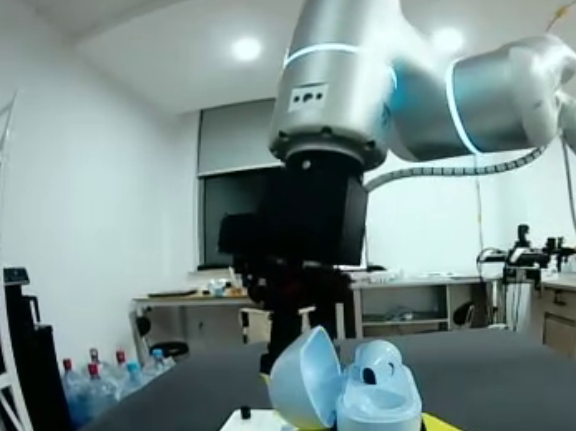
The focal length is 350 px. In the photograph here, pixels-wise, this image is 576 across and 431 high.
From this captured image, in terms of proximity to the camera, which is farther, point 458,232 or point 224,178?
point 224,178

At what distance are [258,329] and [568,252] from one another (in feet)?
6.115

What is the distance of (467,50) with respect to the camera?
7.064 ft

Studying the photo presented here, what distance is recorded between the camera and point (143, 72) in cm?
249.6

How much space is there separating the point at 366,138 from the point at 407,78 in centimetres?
9.0

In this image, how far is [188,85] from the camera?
9.242 feet

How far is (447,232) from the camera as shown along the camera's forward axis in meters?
2.634

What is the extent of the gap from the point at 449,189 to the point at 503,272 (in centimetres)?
92.5

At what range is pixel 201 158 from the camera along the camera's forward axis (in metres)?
3.342

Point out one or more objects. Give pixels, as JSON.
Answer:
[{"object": "case", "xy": [357, 413]}]

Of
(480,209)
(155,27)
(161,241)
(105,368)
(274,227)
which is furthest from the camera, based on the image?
(161,241)

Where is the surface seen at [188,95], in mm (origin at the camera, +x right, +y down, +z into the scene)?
(-950, -1114, 3005)

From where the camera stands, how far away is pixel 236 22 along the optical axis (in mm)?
2059

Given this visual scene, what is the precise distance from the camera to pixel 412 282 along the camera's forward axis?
2.253 metres

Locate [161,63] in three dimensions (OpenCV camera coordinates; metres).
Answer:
(-1.034, -1.201, 2.438)

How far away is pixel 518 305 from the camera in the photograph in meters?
2.012

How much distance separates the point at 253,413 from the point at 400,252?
2521 millimetres

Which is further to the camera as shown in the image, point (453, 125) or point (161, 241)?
point (161, 241)
